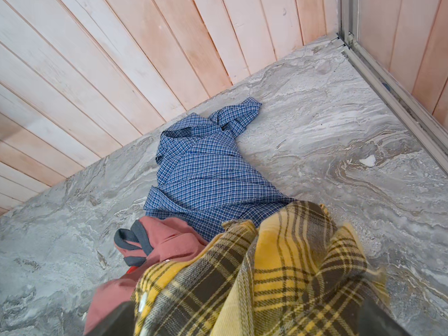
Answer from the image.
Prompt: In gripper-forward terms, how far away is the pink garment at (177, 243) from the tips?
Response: 15.9 cm.

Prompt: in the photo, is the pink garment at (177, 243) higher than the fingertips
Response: Yes.

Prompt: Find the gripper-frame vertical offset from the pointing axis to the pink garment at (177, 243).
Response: 10.1 cm down.

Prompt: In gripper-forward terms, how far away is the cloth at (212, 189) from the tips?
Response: 25.1 cm.

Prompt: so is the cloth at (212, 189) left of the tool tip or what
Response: Yes.

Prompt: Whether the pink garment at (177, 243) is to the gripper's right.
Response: No.

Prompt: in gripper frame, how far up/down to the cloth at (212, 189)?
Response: 8.0 cm down.

